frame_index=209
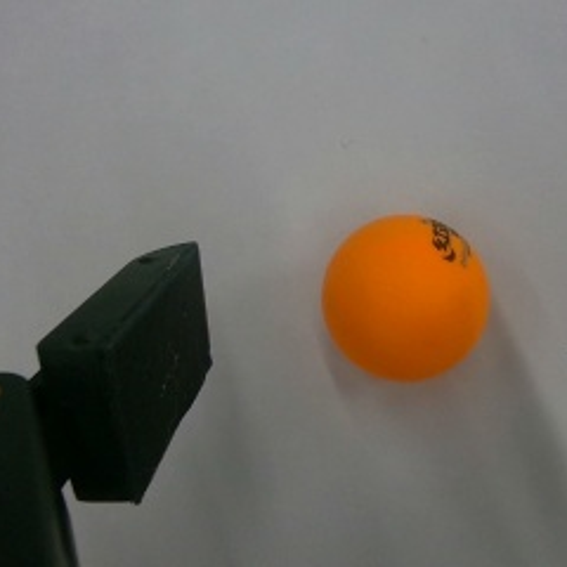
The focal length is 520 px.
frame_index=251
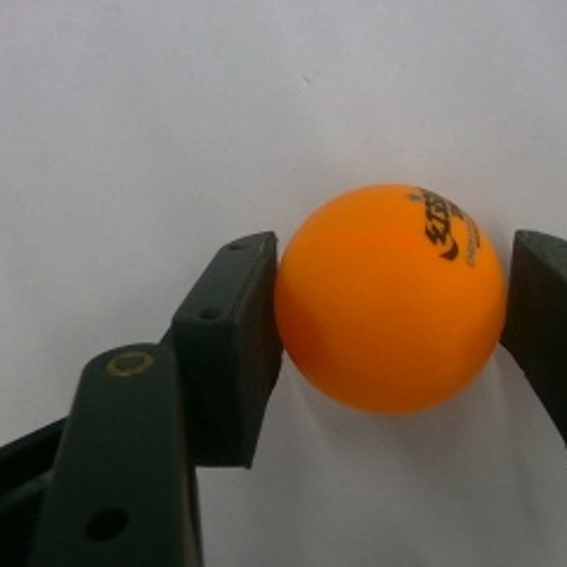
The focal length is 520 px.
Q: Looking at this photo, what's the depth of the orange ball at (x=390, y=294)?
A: 7.6 cm
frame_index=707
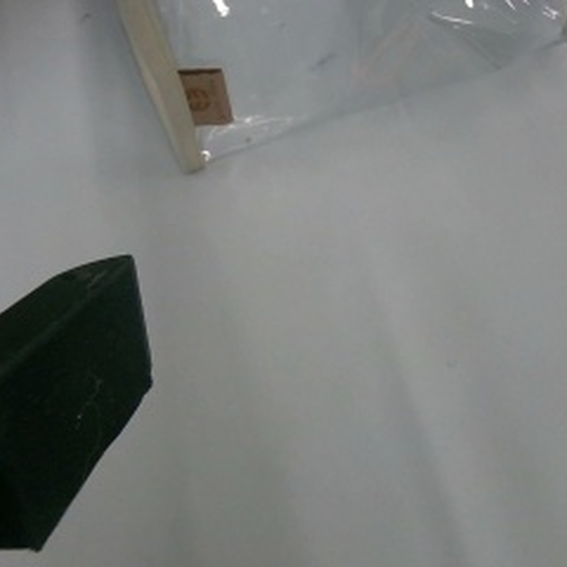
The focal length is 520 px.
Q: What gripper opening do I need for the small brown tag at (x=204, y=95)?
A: 1.7 cm
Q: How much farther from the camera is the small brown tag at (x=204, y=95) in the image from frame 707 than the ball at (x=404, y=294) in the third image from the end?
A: 10.7 cm
